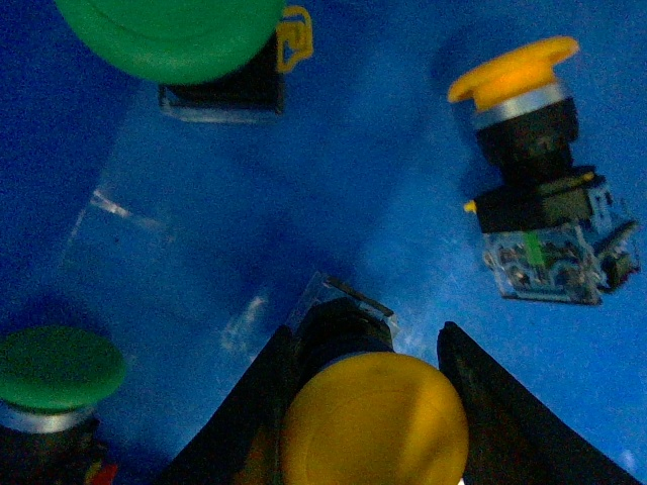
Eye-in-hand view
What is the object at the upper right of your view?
It is a push button switch with an orange-yellow mushroom-shaped cap and a black body.
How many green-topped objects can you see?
Two
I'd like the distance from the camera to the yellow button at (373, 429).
The z-distance from the camera to the yellow button at (373, 429) is 0.07 meters.
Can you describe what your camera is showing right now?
Several push button switches with green or yellow-orange caps are on a blue surface, and one with a yellow-orange cap is between the dark gripper fingers at the bottom.
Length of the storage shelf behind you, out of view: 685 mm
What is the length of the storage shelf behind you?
685 mm
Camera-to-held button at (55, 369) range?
The distance between the lens and the held button at (55, 369) is 0.12 meters.
